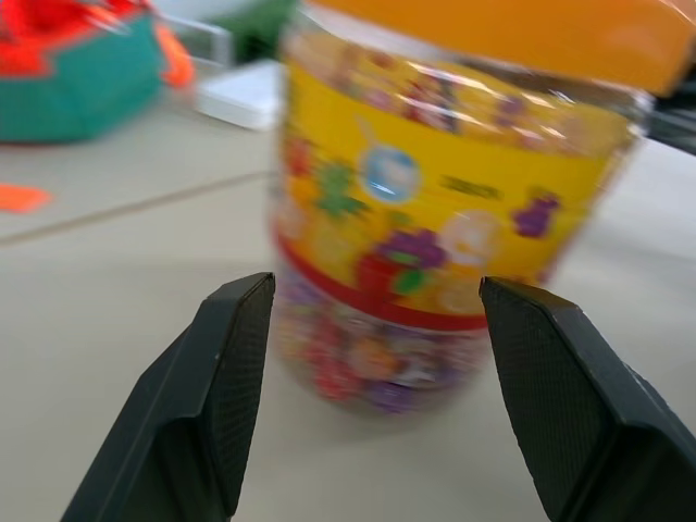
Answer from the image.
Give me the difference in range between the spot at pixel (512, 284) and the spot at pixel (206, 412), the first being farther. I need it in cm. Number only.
3.7
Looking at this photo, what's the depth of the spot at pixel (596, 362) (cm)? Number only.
6.4
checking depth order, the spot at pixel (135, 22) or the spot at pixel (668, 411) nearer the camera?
spot at pixel (668, 411)
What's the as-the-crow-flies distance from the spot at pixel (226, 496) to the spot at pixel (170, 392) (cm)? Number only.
2.1
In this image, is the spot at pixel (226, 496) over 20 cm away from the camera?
no
